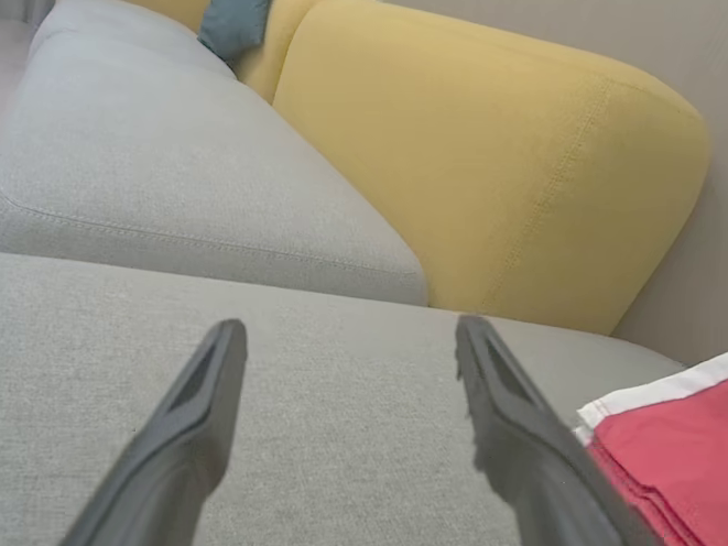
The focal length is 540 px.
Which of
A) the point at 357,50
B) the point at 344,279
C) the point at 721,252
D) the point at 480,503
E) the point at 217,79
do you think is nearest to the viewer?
the point at 480,503

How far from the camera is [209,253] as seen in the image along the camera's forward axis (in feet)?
1.914

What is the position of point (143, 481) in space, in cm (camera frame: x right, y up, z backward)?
(-2.8, -2.6, -6.6)

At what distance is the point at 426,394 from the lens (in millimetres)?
367

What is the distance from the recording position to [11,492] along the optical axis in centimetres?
19.9

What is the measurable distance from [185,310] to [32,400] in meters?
0.132

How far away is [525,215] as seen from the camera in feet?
2.321

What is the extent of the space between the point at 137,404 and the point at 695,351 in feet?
2.627

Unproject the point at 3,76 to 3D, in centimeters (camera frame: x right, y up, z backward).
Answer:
(-136.0, 74.6, -197.7)

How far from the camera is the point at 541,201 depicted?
0.696m

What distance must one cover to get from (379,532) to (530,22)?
3.975ft

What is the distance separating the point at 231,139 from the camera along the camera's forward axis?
2.757ft

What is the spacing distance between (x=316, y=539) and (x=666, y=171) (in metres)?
0.700

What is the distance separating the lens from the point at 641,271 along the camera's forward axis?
81.9cm

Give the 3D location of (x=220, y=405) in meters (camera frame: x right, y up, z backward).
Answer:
(-0.022, -0.021, -0.082)

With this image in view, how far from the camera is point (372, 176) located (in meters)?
1.003

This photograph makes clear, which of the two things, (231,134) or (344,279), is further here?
(231,134)

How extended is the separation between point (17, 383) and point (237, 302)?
0.571 ft

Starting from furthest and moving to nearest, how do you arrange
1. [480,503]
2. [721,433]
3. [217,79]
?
1. [217,79]
2. [721,433]
3. [480,503]

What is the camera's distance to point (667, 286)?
83.9 centimetres

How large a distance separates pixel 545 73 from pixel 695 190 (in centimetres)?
27.7

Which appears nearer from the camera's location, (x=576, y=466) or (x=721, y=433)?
(x=576, y=466)
